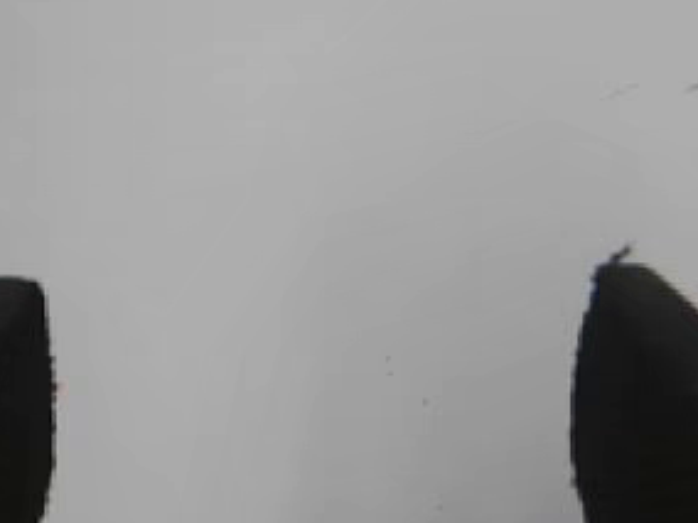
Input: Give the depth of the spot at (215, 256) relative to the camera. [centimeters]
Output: The spot at (215, 256) sits about 37.1 cm away.
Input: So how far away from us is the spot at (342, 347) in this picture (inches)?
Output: Roughly 14.0 in from the viewpoint.
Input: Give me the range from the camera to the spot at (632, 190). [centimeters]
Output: Around 37.4 cm.
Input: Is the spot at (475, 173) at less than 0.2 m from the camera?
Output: No.
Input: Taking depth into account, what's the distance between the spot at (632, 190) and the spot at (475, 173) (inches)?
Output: approx 1.9 in
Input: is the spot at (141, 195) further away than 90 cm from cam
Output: No.
